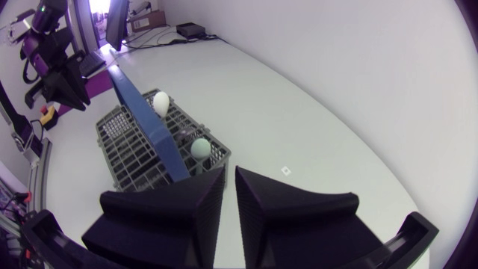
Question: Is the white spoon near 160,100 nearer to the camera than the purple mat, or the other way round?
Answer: The white spoon.

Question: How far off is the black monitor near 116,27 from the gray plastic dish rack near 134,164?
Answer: Estimated: 872 millimeters.

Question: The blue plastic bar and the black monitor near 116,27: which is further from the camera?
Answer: It's the black monitor.

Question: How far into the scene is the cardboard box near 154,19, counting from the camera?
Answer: 1673 millimeters or so.

